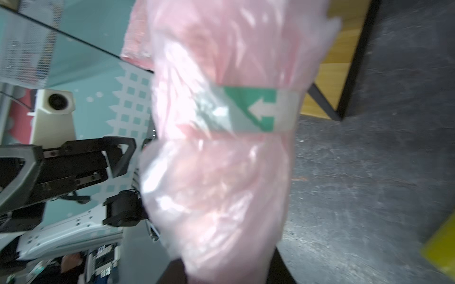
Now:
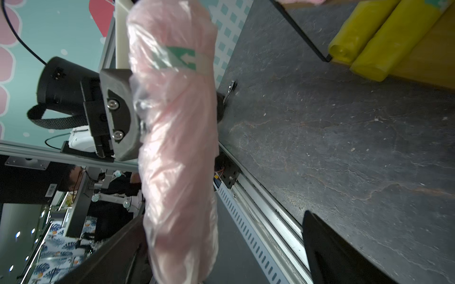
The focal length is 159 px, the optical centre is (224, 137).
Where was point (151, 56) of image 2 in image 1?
moved
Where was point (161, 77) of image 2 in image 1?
moved
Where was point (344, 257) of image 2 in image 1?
on the gripper
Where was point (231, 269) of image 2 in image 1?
out of view
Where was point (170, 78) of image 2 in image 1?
moved
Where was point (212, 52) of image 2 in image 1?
moved
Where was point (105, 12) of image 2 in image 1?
out of view
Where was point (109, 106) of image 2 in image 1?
moved
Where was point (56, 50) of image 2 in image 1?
out of view
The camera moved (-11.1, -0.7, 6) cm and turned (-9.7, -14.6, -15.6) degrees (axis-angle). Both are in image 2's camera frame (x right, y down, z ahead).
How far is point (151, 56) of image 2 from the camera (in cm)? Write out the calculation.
In image 1: it moved, so can't triangulate
Estimated depth ≈ 6.9 cm
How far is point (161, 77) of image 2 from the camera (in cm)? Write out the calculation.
In image 1: it moved, so can't triangulate
Estimated depth ≈ 6.8 cm
